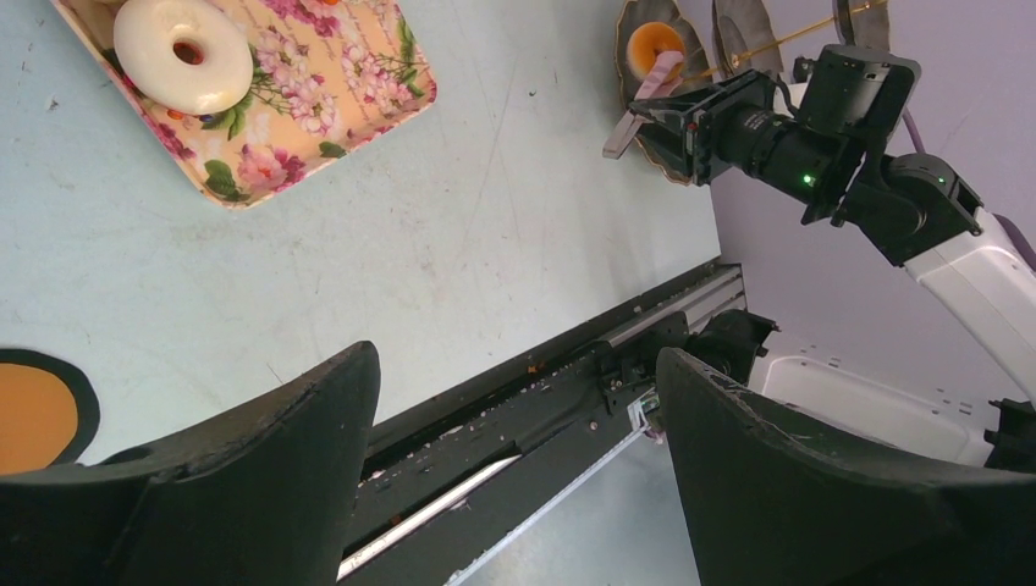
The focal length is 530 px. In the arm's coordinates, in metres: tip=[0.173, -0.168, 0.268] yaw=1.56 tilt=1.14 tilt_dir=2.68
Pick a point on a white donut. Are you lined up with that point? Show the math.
White donut: at (203, 88)
Where the gripper would land if lowered vertically: (238, 345)
Gap right in the picture ≈ -0.034 m
Gap up in the picture ≈ 0.149 m
Picture right, in the arm's axes = (cos(yaw), sin(yaw)) = (cos(1.56), sin(1.56)) = (0.011, 1.000)
Picture up, in the arm's axes = (-sin(yaw), cos(yaw)) = (-1.000, 0.011)
Move = gap right × picture right + gap up × picture up = -0.034 × (0.011, 1.000) + 0.149 × (-1.000, 0.011) = (-0.149, -0.032) m
Target = tip + move = (0.173, -0.168) + (-0.149, -0.032) = (0.024, -0.200) m
Length of the move = √((-0.149)² + (-0.032)²) = 0.152 m
Lined up (within 0.02 m)? 0.152 ≥ 0.02, so no
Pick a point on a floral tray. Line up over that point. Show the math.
Floral tray: at (343, 82)
Where the gripper would land if lowered vertically: (238, 345)
Gap right in the picture ≈ 0.066 m
Gap up in the picture ≈ 0.198 m
Picture right, in the arm's axes = (cos(yaw), sin(yaw)) = (cos(1.56), sin(1.56)) = (0.011, 1.000)
Picture up, in the arm's axes = (-sin(yaw), cos(yaw)) = (-1.000, 0.011)
Move = gap right × picture right + gap up × picture up = 0.066 × (0.011, 1.000) + 0.198 × (-1.000, 0.011) = (-0.197, 0.068) m
Target = tip + move = (0.173, -0.168) + (-0.197, 0.068) = (-0.024, -0.100) m
Length of the move = √((-0.197)² + 0.068²) = 0.208 m
Already lined up (within 0.02 m)? 0.208 ≥ 0.02, so no
